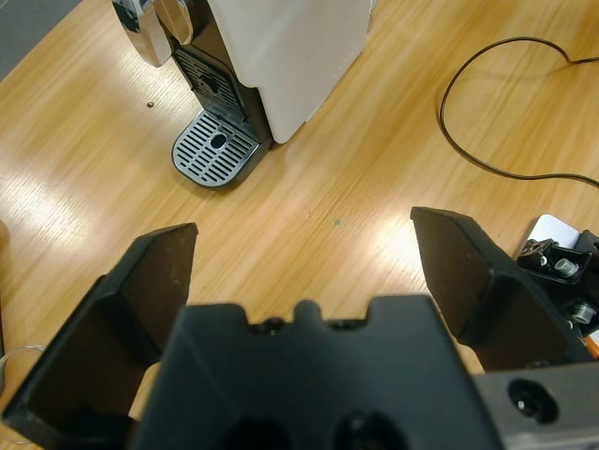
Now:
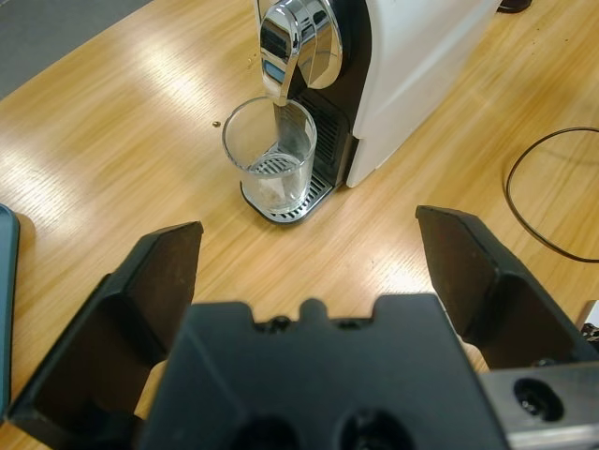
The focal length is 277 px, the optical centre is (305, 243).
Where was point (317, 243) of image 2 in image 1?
[255, 202]
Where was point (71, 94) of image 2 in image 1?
[22, 103]
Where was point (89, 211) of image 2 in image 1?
[50, 204]
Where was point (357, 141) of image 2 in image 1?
[257, 91]
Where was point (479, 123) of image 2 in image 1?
[410, 56]
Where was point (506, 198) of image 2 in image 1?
[441, 127]
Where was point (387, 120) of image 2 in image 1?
[278, 65]
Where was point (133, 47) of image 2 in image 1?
[70, 47]
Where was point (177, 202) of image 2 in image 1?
[122, 185]
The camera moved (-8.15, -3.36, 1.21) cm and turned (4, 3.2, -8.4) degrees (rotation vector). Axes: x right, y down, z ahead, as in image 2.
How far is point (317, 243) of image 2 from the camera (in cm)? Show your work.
In image 1: (255, 202)
Lens distortion: small
Corrected for the turn = (255, 202) rotated by (-4, -3.2, 8.4) degrees = (245, 213)
Shift in x = 245 - 317 = -72 px
Pixels from centre = 245 - 305 = -60 px
Depth = (focal length * move right - pixels from centre * move ahead) / shift = (277 * (-8.15) - (-60) * 1.21) / (-72) = (-2257.55 - (-72.6)) / (-72) = -2184.95 / (-72) = 30.3 cm
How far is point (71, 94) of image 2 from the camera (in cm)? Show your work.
In image 1: (22, 103)
Lens distortion: too large to triangulate
Estimated depth ≈ 35.1 cm
